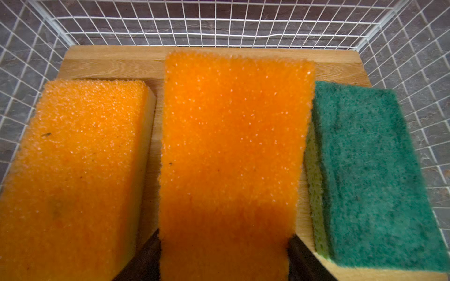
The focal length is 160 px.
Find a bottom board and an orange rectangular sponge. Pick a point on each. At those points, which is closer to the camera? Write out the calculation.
Bottom board: pixel (108, 62), depth ≈ 14.6 cm
Orange rectangular sponge: pixel (236, 115), depth ≈ 6.5 cm
Depths: 6.5 < 14.6
Closer to the camera: orange rectangular sponge
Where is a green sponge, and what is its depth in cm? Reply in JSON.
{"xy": [375, 226], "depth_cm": 9.3}
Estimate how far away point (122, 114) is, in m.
0.107
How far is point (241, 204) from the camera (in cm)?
6.8
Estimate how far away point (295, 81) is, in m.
0.064
